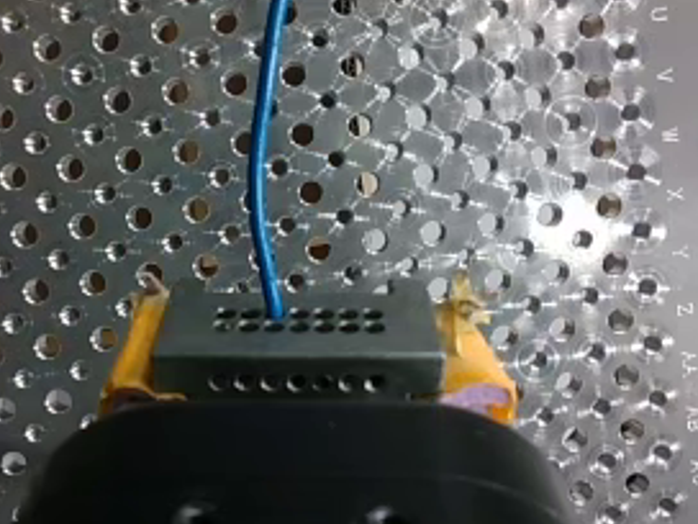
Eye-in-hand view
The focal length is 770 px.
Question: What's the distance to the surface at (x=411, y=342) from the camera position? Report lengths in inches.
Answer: 4.4 inches.

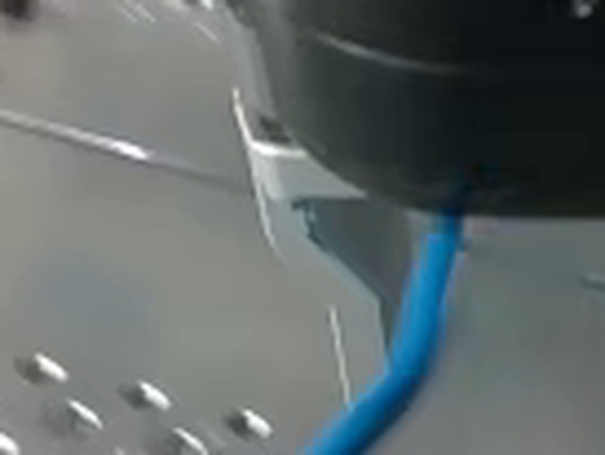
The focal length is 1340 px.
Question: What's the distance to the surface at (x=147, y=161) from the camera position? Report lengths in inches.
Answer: 12.5 inches.

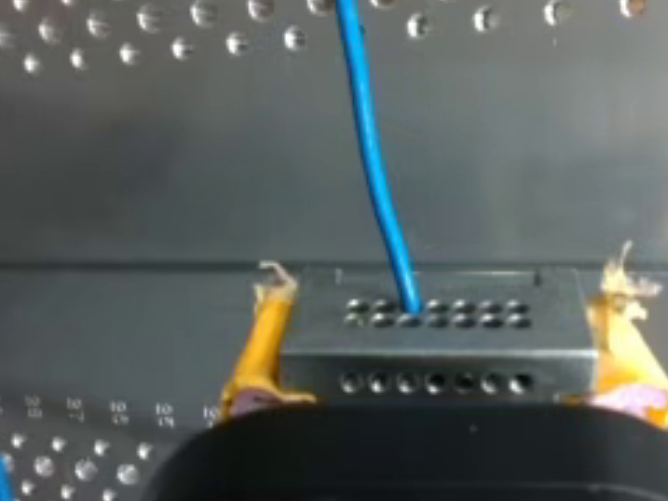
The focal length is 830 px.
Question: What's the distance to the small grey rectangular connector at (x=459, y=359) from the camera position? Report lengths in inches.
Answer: 4.3 inches.

